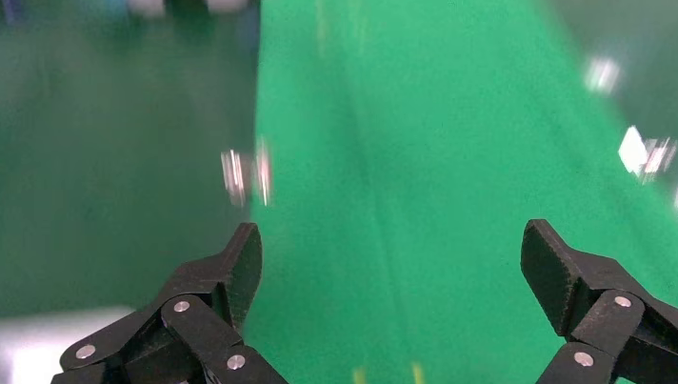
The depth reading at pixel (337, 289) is 44.9 cm.
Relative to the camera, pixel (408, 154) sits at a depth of 53.1 cm.
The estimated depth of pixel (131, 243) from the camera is 50.4 cm.
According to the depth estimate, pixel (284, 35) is 65.4 cm from the camera.
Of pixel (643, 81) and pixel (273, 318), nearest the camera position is pixel (273, 318).
